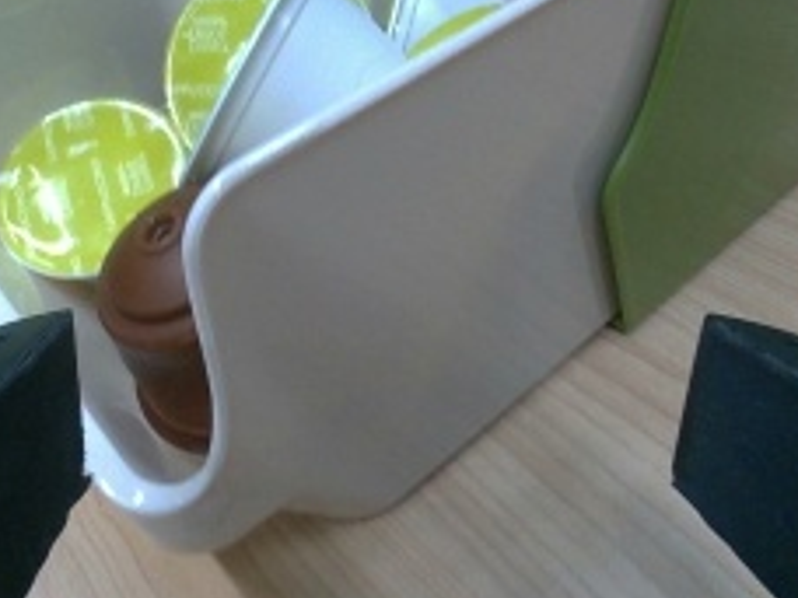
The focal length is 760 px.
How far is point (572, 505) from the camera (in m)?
0.177
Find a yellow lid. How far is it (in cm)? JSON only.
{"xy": [96, 162], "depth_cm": 19.9}
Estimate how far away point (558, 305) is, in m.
0.176
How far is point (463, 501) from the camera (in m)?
0.181
